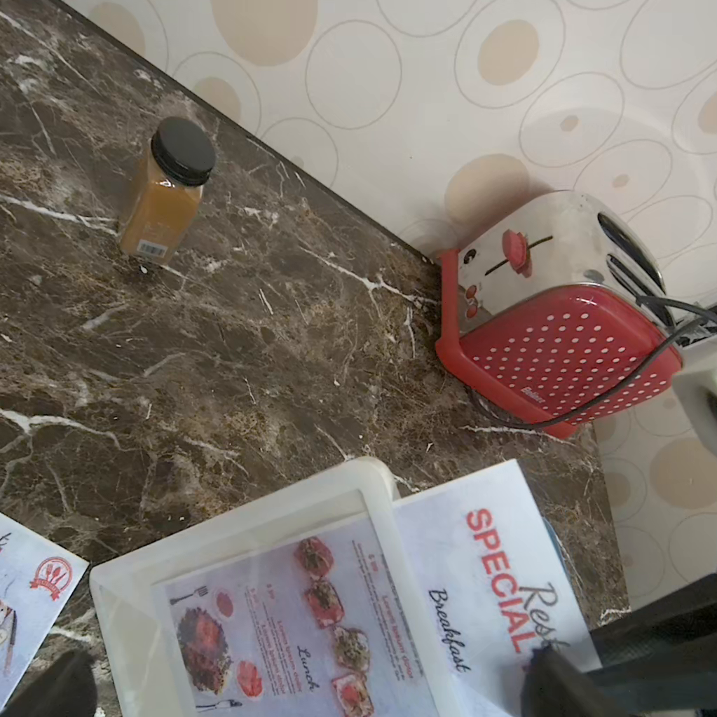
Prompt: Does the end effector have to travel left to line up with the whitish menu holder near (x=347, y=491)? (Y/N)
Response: N

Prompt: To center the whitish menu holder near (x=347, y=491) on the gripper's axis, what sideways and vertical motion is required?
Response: 1.6 centimetres to the right, 2.3 centimetres down

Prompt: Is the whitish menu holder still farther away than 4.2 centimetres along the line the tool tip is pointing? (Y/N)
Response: Y

